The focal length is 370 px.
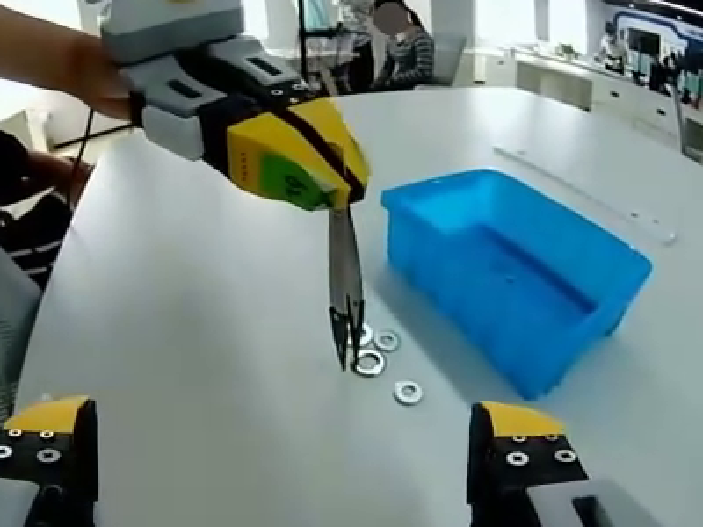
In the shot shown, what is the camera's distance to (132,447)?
144 mm

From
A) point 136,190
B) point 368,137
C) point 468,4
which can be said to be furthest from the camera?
point 468,4

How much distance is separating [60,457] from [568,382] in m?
0.232

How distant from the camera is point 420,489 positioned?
0.460ft

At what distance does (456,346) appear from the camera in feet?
0.688

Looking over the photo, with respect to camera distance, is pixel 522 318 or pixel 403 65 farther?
pixel 403 65

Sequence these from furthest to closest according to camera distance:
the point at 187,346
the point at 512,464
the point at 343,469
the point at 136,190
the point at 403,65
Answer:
the point at 403,65, the point at 136,190, the point at 187,346, the point at 343,469, the point at 512,464

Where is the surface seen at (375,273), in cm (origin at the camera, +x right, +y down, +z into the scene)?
(1.7, 0.7, 26.8)

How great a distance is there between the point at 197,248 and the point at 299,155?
0.671 ft

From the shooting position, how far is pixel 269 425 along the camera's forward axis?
0.165m

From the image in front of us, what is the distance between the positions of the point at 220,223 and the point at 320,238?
0.321ft

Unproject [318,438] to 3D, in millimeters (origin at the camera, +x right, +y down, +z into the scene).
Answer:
(-13, 83, 161)

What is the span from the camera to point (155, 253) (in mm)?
283

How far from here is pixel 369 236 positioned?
1.012ft

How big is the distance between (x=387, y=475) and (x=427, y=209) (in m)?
0.191

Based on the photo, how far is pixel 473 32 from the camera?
3.726 meters

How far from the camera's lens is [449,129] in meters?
0.581

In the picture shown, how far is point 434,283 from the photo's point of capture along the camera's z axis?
0.757 ft

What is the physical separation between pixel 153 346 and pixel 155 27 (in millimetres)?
183

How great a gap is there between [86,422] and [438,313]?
200 millimetres

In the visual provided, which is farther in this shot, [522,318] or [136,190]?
[136,190]

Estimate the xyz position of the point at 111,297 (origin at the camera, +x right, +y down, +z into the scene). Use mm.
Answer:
(-176, 28, 234)

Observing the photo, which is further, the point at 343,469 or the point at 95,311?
the point at 95,311
